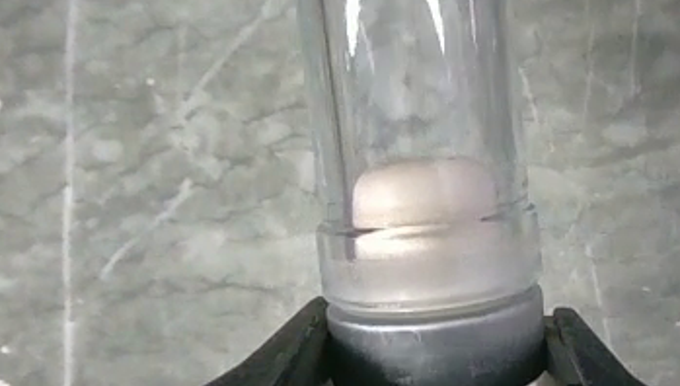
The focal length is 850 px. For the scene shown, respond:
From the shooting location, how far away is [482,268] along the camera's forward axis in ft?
0.412

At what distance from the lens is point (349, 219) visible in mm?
132

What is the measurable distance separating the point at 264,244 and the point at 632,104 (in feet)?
0.346

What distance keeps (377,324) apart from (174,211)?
128 mm

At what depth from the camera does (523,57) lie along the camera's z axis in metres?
0.191

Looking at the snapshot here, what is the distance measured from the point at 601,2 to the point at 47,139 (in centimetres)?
16.0

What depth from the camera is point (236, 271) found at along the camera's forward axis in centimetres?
24.1

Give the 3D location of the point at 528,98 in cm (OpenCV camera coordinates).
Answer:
(4.4, -2.2, 19.3)

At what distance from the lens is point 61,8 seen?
0.791 feet

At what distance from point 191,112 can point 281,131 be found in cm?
2.6

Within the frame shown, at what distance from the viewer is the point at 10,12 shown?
0.249m

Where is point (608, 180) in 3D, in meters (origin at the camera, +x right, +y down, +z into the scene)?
(0.063, -0.003, 0.190)

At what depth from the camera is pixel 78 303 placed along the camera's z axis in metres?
0.269

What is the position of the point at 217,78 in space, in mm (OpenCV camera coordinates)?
(-30, -29, 227)

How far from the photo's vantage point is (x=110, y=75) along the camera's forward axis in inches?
9.47

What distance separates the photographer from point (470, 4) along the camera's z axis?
131 millimetres

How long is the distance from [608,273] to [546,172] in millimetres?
29

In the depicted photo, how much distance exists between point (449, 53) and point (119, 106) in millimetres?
134
